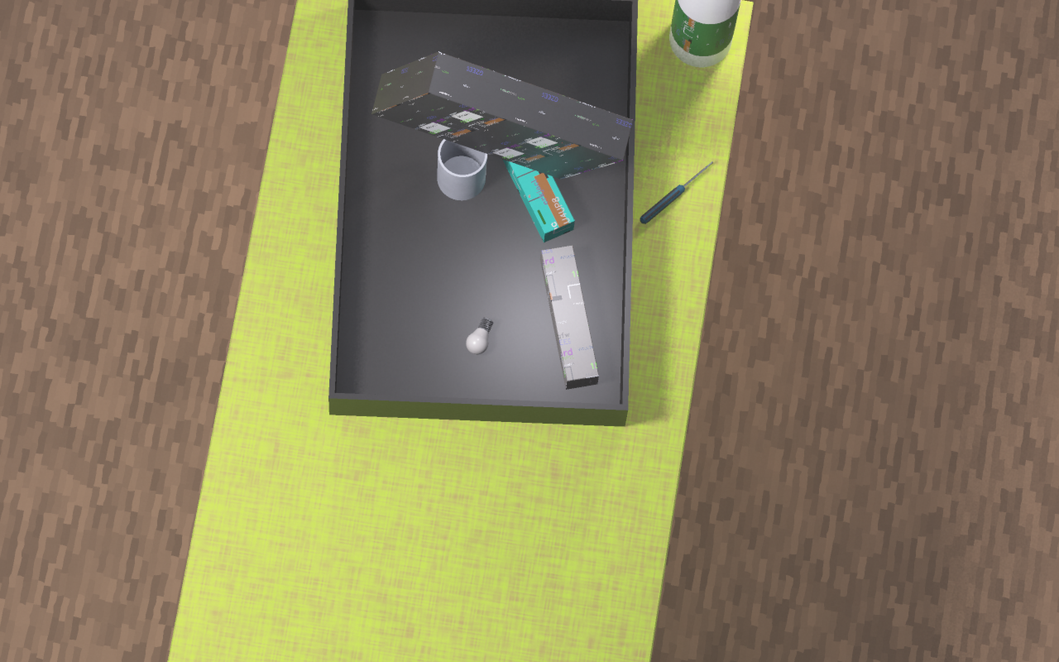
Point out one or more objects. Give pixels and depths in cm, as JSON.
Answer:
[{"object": "mug", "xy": [460, 170], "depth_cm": 550.6}, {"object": "screwdriver", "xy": [668, 199], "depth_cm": 549.7}]

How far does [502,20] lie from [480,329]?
1.528ft

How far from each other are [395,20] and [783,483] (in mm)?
1005

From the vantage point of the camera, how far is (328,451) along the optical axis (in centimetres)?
537.9

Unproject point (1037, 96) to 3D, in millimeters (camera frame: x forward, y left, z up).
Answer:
(6282, -799, 369)

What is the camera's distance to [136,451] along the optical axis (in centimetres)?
604.7

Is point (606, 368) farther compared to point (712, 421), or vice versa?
point (712, 421)

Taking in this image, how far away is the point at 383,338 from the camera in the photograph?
5.43 meters

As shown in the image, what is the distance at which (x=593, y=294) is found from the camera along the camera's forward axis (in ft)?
17.91

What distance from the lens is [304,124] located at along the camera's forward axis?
552.6 cm

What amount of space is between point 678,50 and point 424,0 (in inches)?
14.13

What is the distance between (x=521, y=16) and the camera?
18.318 ft

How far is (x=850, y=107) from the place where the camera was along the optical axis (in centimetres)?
626.5

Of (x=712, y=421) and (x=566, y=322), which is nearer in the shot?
(x=566, y=322)

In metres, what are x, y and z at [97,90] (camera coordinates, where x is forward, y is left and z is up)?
(6.229, 0.674, 0.375)

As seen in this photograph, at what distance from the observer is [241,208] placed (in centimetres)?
617.6

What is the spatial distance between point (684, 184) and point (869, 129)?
817 millimetres
